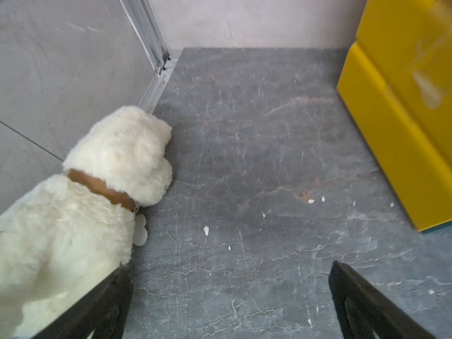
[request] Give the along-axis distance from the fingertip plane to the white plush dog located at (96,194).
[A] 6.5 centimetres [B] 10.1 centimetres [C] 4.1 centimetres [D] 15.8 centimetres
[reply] B
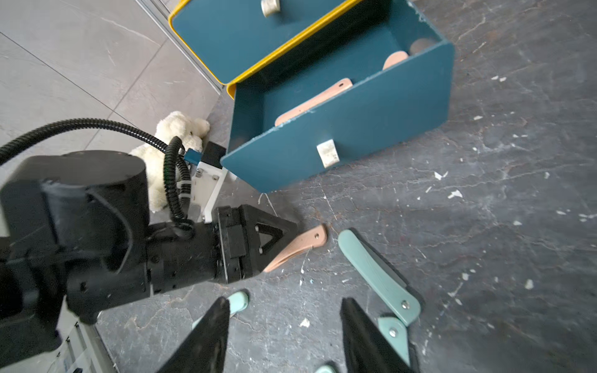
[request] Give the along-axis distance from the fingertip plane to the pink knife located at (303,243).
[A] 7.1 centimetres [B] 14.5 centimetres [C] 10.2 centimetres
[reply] B
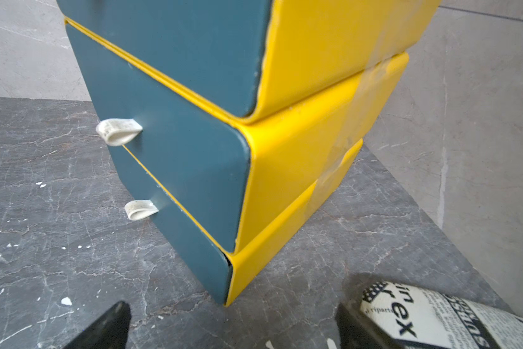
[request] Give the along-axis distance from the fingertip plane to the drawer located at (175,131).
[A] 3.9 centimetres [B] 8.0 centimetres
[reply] A
